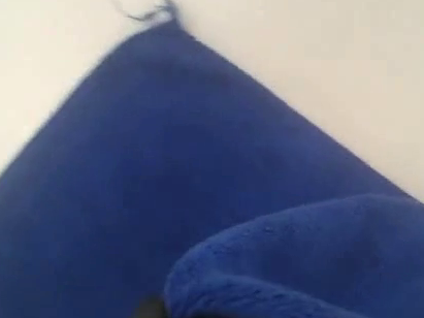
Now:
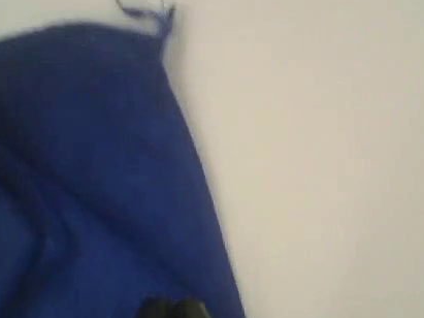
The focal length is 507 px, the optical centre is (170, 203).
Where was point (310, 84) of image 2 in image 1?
out of view
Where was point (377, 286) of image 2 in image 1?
out of view
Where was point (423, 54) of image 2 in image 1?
out of view
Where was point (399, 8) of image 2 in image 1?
out of view
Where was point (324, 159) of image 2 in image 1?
out of view
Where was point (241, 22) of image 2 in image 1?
out of view
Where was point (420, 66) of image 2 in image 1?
out of view
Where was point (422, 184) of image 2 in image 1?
out of view
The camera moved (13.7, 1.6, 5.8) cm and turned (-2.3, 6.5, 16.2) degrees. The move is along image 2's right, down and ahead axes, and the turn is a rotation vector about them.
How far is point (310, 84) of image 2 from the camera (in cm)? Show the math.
Same point in image 1: out of view, so can't triangulate
Depth by eye ≈ 22.7 cm
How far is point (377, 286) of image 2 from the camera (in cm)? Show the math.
Same point in image 1: out of view, so can't triangulate
Depth by eye ≈ 21.5 cm
